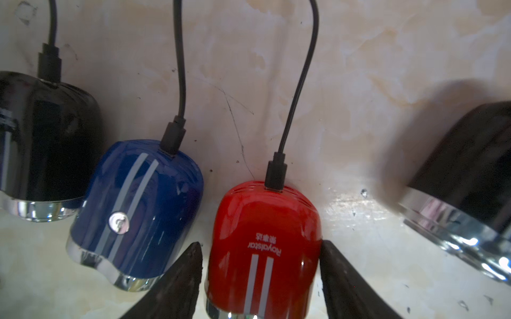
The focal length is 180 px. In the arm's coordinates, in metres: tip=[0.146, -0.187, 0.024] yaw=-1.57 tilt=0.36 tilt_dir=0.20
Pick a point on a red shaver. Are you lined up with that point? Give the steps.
Red shaver: pixel (263, 248)
Spot straight below the gripper: (257, 254)
Gap right in the image ~ 0.003 m
Gap up in the image ~ 0.012 m
Image right, in the arm's axes = (cos(yaw), sin(yaw)) = (cos(-1.57), sin(-1.57)) = (0.001, -1.000)
Image up, in the arm's axes = (-sin(yaw), cos(yaw)) = (1.000, 0.001)
Move = gap right * image right + gap up * image up = 0.003 * (0.001, -1.000) + 0.012 * (1.000, 0.001) = (0.012, -0.003) m
Target = tip + move = (0.146, -0.187) + (0.012, -0.003) = (0.158, -0.190) m
Distance to move = sqrt(0.012**2 + (-0.003)**2) = 0.012 m
Lined up (within 0.02 m)? 0.012 < 0.02, so yes
